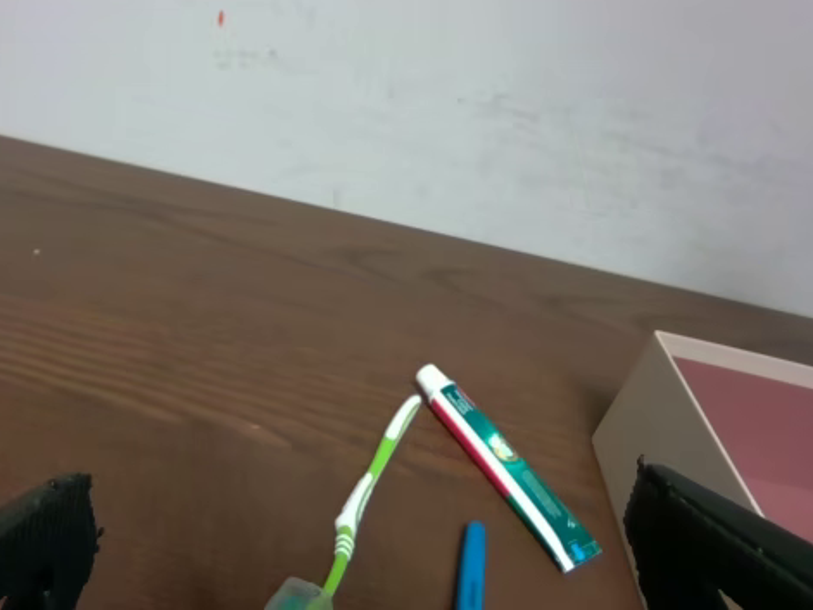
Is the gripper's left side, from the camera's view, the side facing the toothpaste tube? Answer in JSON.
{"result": "no"}
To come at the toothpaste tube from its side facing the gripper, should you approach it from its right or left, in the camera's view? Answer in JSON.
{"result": "left"}
